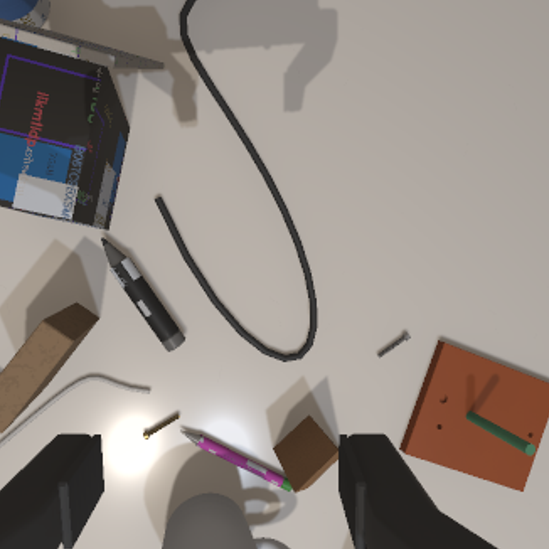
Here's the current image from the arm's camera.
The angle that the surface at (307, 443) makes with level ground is 90°.
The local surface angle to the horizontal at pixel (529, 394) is 0°.
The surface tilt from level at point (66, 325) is 89°.
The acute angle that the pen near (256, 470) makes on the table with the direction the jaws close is 31°.
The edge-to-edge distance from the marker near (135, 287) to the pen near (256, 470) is 2.6 inches.
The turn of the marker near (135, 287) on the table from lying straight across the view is 57°.
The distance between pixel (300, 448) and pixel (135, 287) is 7.1 inches.
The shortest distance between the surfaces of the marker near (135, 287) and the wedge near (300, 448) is 4.8 inches.
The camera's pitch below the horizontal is 76°.
